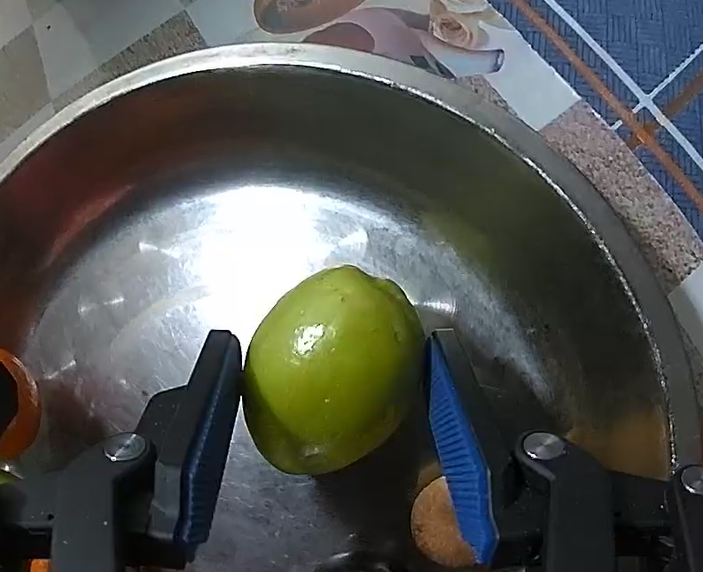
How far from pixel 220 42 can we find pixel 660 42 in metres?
0.155

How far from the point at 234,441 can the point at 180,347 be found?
33 mm

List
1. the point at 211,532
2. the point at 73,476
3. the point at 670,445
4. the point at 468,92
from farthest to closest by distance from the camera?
the point at 211,532, the point at 468,92, the point at 670,445, the point at 73,476

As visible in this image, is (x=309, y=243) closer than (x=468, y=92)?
No

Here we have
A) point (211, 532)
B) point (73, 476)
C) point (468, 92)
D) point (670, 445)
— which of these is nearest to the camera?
point (73, 476)

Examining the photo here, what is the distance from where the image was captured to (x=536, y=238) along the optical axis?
4.92 inches

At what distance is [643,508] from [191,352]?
12.8cm

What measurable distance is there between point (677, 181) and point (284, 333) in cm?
12.1

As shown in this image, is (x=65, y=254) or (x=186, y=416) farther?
(x=65, y=254)

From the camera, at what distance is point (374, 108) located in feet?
0.436

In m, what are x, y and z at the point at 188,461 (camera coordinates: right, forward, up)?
(-0.025, 0.081, -0.029)

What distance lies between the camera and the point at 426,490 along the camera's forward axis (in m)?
0.126

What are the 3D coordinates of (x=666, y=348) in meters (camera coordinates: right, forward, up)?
(0.068, 0.104, -0.016)

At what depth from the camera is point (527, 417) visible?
5.30 inches

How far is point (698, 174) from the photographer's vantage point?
138 mm

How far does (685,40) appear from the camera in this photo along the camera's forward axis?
14.5 centimetres

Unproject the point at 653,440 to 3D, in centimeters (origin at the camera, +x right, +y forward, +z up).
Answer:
(6.7, 10.5, -3.7)

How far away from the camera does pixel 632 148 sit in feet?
0.473

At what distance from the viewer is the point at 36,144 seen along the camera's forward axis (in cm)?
14.6

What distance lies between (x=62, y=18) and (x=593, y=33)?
8.73 inches

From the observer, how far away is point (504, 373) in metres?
0.138

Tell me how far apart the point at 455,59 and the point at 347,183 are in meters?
0.054
